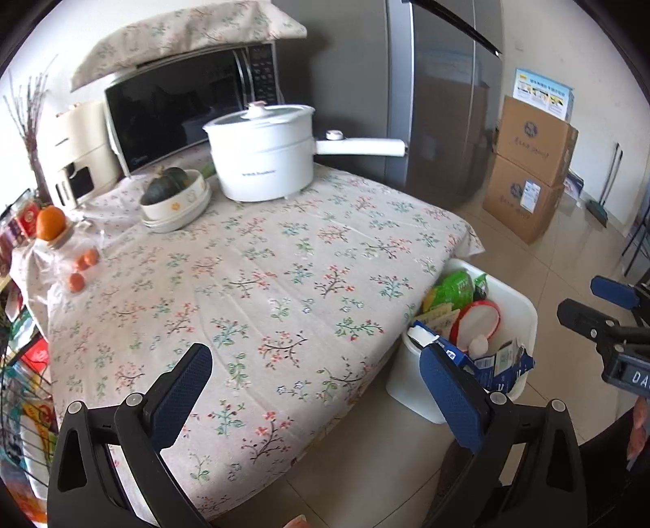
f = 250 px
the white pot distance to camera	413 millimeters
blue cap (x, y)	not in this picture
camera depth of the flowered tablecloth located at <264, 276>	345 millimeters
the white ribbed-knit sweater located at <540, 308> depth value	white ribbed-knit sweater not visible
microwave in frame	yes
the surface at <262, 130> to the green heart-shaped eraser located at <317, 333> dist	not in frame
